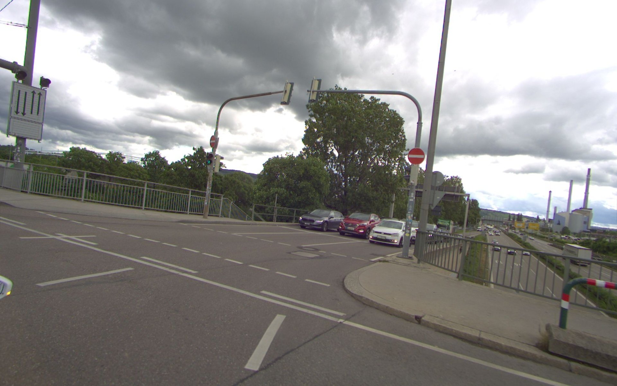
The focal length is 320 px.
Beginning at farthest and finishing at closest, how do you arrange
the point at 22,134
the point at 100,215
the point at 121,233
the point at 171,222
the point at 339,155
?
1. the point at 339,155
2. the point at 22,134
3. the point at 171,222
4. the point at 100,215
5. the point at 121,233

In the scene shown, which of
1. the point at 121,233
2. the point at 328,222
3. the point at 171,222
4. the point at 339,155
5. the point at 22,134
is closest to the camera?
the point at 121,233

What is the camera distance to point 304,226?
2098cm

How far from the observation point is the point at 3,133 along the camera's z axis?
14337mm

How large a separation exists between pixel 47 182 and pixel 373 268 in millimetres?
14380

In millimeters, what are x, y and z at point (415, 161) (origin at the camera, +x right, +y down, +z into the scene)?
(3709, -1371, 11182)

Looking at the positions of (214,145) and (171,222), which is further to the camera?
(214,145)

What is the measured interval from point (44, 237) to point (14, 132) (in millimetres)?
11306

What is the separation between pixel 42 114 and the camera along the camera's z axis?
15106 mm

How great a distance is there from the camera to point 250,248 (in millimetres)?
9541

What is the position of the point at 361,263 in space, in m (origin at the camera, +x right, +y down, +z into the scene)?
(1.53, 1.76, 9.36)

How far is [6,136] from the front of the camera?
14.6 metres

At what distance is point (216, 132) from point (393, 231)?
10306 millimetres

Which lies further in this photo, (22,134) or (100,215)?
(22,134)

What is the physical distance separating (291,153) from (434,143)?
22119 millimetres

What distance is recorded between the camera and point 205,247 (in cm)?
866

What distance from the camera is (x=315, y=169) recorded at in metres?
31.7

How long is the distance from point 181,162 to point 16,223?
15.0 m

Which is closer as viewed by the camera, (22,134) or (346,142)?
(22,134)

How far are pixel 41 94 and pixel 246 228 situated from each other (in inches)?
460

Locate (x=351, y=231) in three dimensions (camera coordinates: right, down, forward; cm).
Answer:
(251, 175, 1935)

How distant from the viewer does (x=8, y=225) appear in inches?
315

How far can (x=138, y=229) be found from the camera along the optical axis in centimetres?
1029
